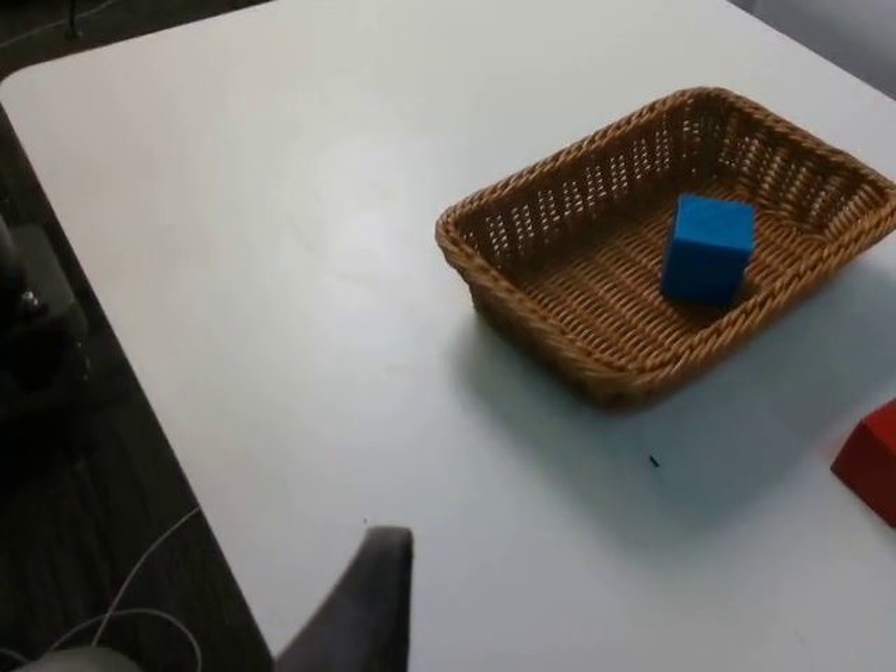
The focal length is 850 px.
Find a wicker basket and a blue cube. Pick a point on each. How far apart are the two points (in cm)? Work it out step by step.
Wicker basket: at (555, 248), depth ≈ 63.2 cm
Blue cube: at (710, 241), depth ≈ 55.9 cm
Difference across the image ≈ 9.2 cm
Depth difference = 63.2 − 55.9 = 7.3 cm
Straight-line distance = √(difference across the image² + depth difference²) = √(9.2² + 7.3²) = 11.7 cm
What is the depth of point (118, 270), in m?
0.62
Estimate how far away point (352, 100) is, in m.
0.78
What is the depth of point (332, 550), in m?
0.48
